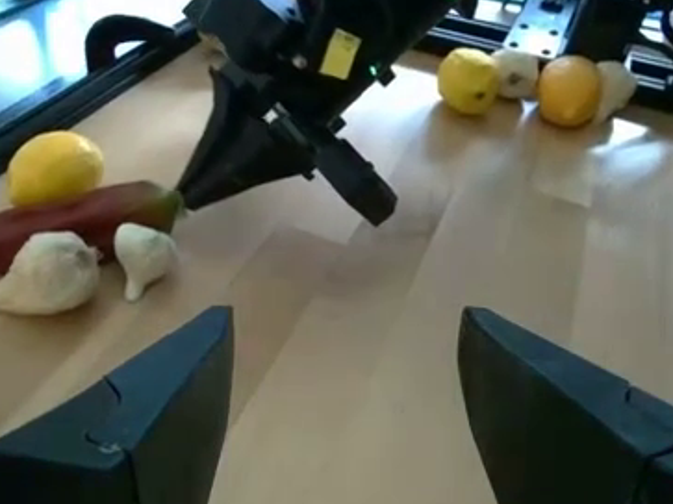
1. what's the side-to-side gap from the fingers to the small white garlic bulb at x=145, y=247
Close to 0.092 m left.
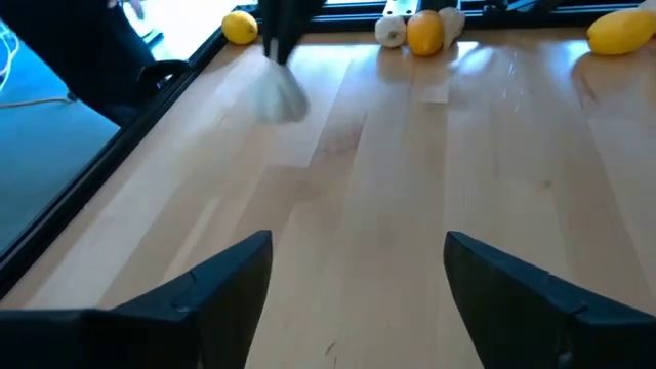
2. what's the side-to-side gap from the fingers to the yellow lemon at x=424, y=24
Close to 0.116 m right.
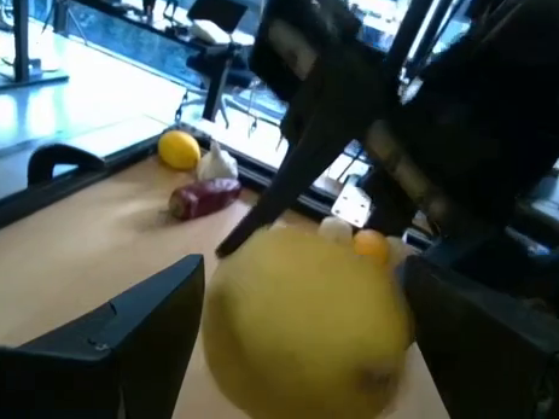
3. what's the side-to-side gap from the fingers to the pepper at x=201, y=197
Close to 0.096 m left.
